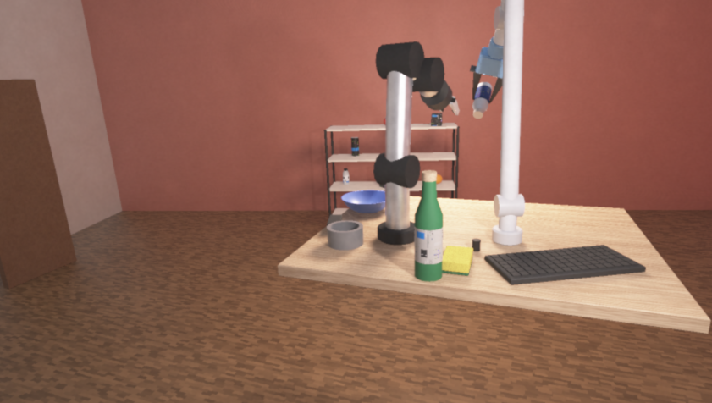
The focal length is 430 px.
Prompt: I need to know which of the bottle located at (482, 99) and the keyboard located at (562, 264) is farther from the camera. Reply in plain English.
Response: Farther: the bottle

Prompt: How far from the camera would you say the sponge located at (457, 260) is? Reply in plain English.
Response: It's 93.3 centimeters away.

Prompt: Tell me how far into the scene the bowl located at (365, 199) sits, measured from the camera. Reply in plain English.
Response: Somewhere near 147.5 centimeters.

